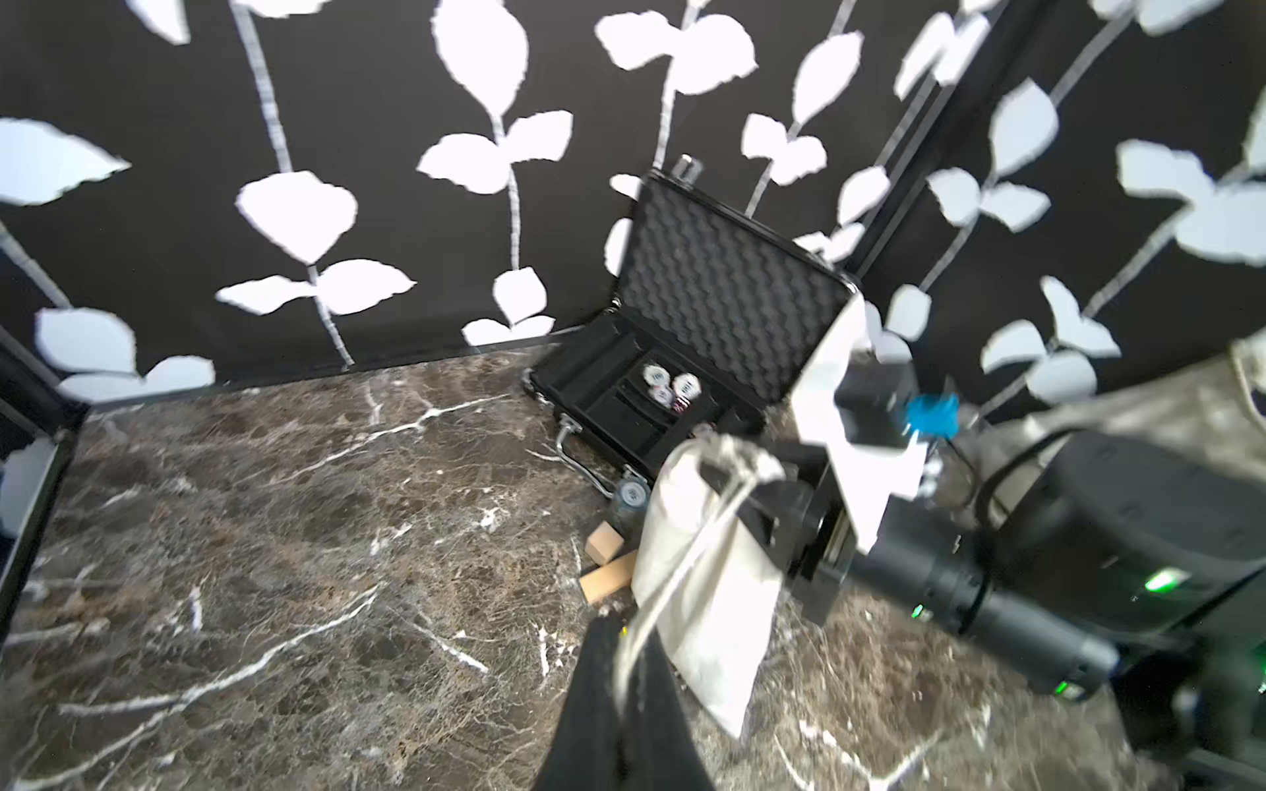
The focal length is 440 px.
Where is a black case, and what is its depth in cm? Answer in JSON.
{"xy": [727, 303], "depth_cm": 61.1}
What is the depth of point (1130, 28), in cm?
52.4
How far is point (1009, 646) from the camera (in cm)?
20.7
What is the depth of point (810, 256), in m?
0.52
